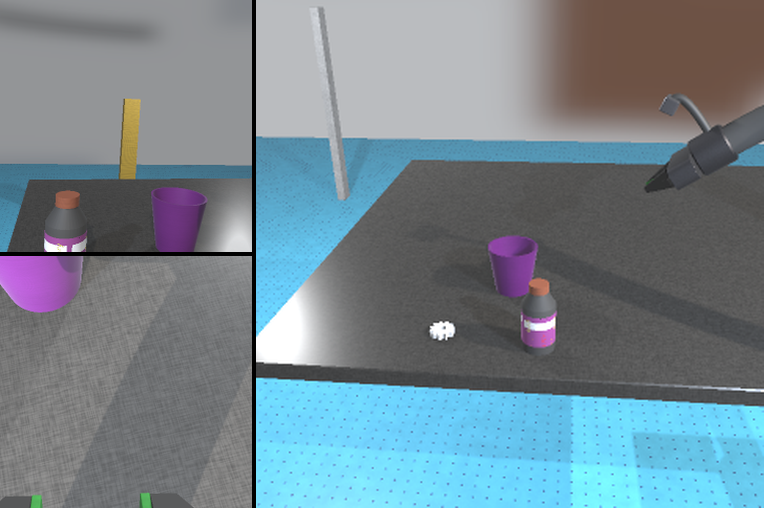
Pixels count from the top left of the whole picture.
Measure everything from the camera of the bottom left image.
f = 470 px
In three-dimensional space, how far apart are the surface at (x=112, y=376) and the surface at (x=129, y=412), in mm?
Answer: About 32 mm apart.
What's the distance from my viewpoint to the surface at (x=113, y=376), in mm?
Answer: Its depth is about 356 mm.
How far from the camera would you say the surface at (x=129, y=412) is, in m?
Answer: I'd estimate 0.344 m.
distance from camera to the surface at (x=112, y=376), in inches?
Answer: The surface at (x=112, y=376) sits about 14.0 in away.
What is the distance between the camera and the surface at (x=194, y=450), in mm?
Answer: 332 mm or so.
